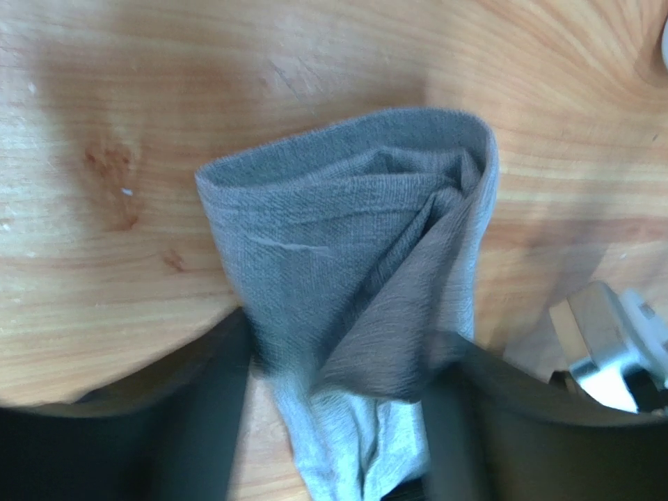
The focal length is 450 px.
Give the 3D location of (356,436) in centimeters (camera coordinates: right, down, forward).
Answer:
(0.7, 6.1, 14.7)

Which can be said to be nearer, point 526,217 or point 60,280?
point 60,280

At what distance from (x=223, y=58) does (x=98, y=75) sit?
0.030 m

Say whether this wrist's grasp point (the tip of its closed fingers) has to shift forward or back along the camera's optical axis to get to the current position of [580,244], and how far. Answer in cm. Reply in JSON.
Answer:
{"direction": "forward", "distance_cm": 6.3}

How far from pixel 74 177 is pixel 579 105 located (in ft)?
0.560

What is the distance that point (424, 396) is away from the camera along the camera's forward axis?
0.122 m

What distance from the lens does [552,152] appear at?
0.573ft

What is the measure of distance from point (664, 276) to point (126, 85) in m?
0.289

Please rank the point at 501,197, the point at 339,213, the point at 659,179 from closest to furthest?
the point at 339,213 < the point at 501,197 < the point at 659,179

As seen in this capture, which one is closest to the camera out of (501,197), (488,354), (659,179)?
(488,354)

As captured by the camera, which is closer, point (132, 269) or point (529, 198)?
point (132, 269)

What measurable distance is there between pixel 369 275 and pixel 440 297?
0.073ft

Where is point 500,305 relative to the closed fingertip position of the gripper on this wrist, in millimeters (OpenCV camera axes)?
(79, 6, 65)

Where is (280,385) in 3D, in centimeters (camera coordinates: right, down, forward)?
(-1.6, 4.1, 13.8)

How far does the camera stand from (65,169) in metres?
0.115

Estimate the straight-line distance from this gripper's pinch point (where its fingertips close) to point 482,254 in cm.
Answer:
7.7

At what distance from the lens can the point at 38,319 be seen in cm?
13.3

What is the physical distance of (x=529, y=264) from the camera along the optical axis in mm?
206

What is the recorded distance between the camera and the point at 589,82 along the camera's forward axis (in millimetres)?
163

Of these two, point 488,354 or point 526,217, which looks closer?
point 488,354

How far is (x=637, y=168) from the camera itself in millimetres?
199

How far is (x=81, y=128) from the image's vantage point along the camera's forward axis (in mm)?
112

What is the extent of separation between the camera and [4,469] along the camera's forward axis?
0.041 metres

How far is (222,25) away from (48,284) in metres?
0.087

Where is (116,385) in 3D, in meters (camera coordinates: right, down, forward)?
(-0.039, 0.024, 0.080)

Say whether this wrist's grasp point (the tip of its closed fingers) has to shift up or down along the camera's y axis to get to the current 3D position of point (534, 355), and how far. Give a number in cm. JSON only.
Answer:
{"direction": "down", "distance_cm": 3.8}

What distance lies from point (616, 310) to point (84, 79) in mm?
182
